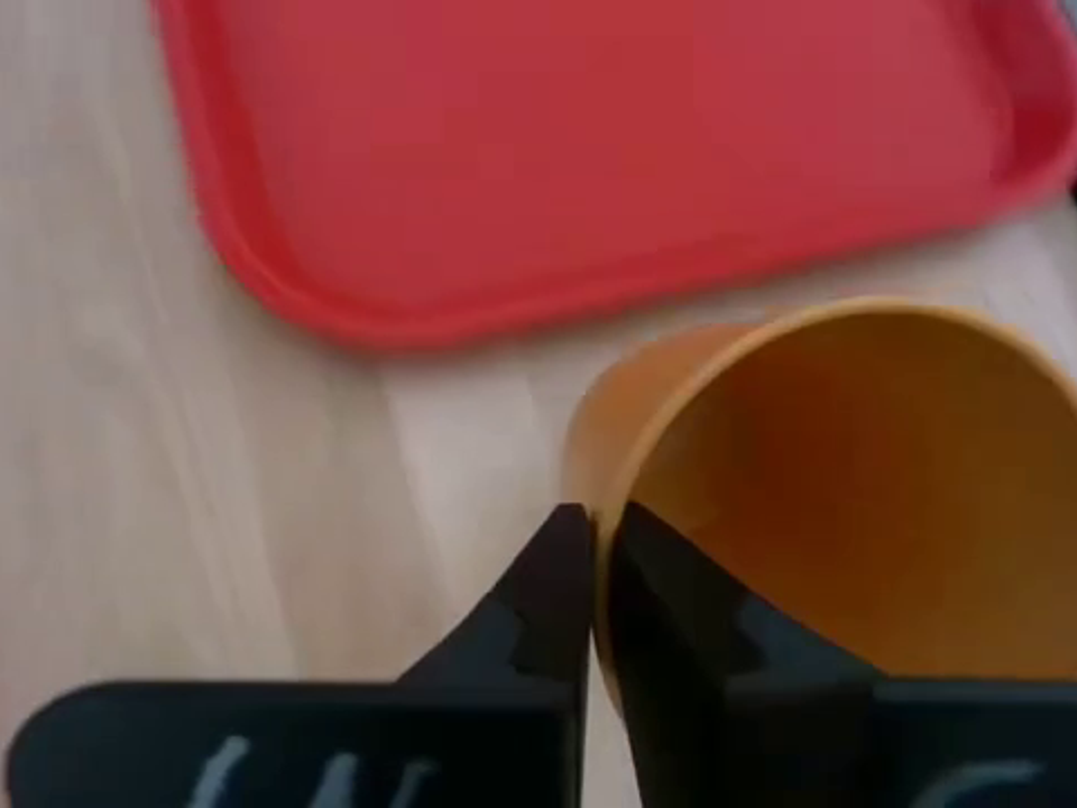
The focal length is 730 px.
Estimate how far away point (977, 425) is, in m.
0.116
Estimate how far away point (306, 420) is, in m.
0.234
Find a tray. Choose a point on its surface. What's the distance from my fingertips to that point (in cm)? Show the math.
Where the fingertips would meet: pixel (587, 532), depth ~ 10.9 cm
Tray: pixel (492, 167), depth ~ 26.6 cm
Forward = object depth - fingertip depth = 26.6 - 10.9 = 15.7 cm
Right of the fingertips ~ -1.9 cm
Down from the fingertips ~ -10.7 cm
Straight-line distance = sqrt(forward**2 + right**2 + down**2) = sqrt(15.7**2 + (-1.9)**2 + (-10.7)**2) = 19.1 cm
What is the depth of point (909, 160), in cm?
29.5
